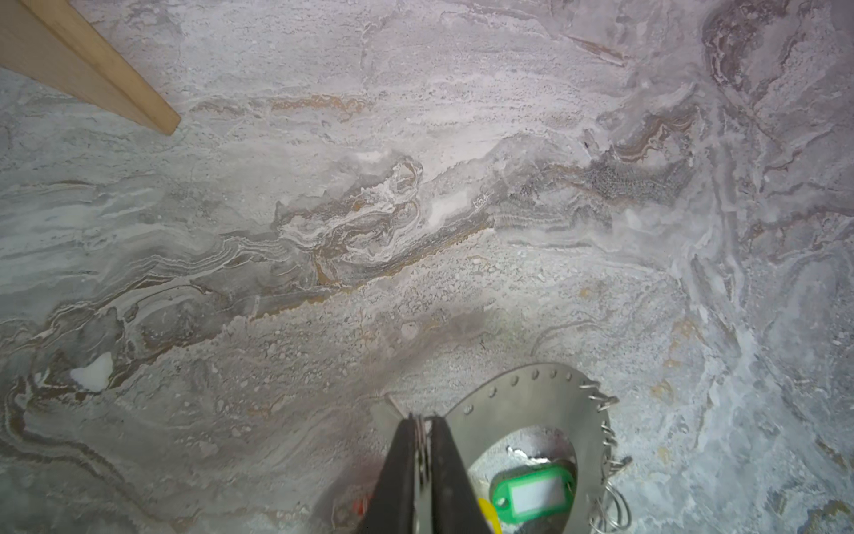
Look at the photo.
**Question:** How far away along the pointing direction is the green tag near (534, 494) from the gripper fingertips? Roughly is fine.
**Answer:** About 3 centimeters

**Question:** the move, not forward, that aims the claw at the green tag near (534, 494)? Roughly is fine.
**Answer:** Right by 6 centimeters; down by 10 centimeters

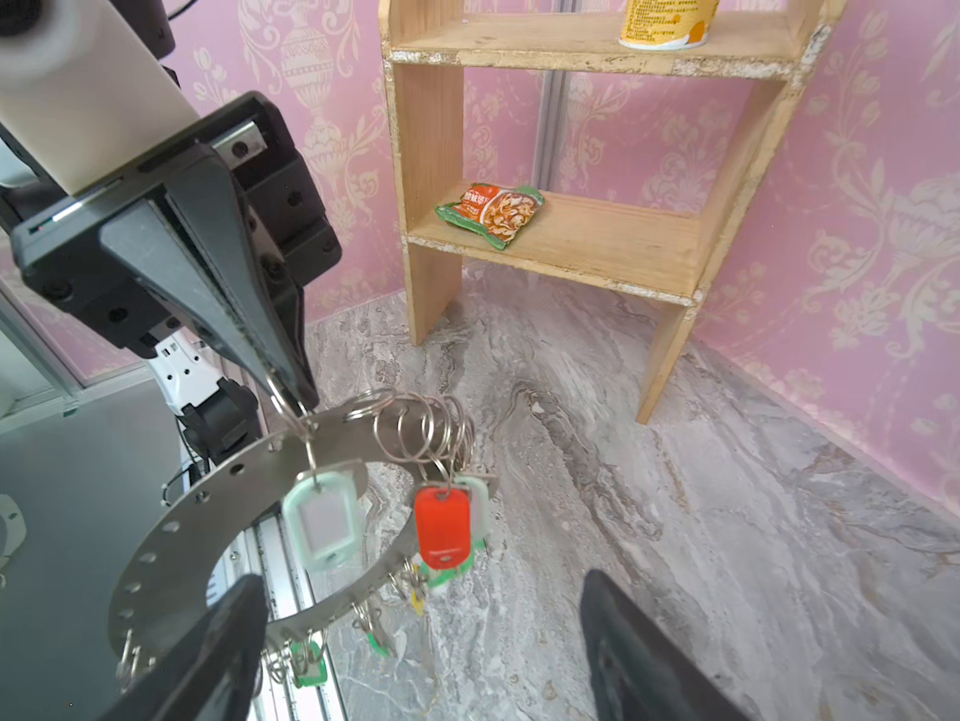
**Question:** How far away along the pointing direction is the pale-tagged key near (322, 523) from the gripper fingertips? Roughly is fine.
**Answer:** About 3 centimeters

